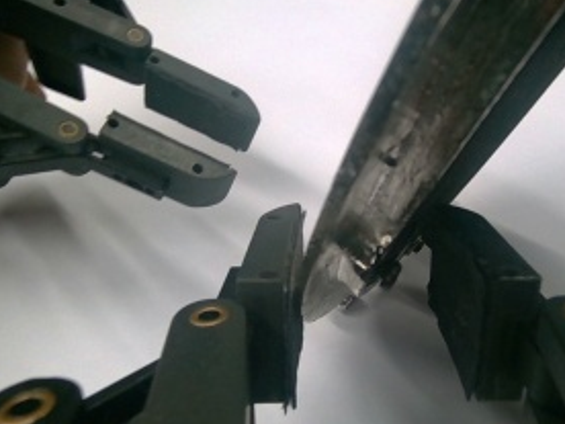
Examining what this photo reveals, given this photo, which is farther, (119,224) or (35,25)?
(119,224)

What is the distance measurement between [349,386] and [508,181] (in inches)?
4.35

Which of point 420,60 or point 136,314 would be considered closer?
point 420,60

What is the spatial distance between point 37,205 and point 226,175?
0.139 meters

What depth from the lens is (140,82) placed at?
16.9 cm

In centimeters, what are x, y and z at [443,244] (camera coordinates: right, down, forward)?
(3.2, 0.7, 8.6)

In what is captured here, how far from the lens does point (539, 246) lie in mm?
157

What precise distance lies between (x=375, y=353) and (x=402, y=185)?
0.301 ft

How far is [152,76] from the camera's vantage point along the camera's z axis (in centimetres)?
16.4

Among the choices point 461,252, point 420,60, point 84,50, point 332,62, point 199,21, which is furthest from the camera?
point 199,21

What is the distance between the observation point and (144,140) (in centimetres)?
14.4

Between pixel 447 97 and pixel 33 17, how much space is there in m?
0.155

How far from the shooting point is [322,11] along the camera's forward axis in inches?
12.93

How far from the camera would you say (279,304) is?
0.074 m

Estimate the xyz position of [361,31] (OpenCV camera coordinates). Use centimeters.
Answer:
(5.4, -12.1, 29.6)

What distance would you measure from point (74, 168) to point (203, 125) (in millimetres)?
47

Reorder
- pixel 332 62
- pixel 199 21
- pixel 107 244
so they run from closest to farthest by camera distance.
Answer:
1. pixel 107 244
2. pixel 332 62
3. pixel 199 21

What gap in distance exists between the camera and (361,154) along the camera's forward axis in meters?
0.065

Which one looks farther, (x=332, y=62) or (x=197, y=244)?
(x=332, y=62)

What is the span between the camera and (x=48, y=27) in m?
0.164

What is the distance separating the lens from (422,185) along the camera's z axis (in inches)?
2.78

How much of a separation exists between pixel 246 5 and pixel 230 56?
82 millimetres

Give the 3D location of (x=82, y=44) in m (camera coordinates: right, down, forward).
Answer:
(-0.070, -0.060, 0.166)
